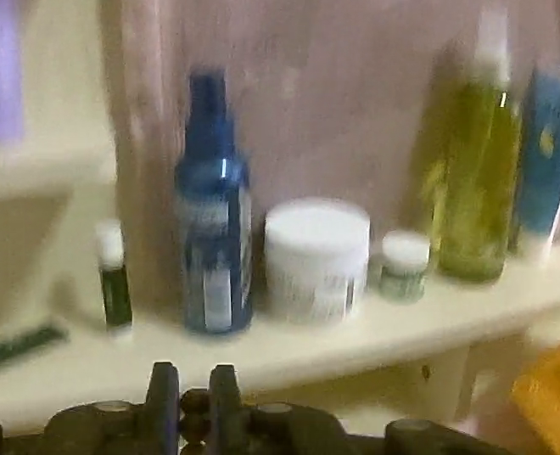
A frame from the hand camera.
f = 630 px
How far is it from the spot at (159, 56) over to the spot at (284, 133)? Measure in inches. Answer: 3.5in
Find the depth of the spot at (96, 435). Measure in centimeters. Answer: 8.9cm
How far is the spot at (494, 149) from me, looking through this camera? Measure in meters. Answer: 0.390m
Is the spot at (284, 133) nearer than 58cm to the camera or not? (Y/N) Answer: Y
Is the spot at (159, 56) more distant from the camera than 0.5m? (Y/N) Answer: N
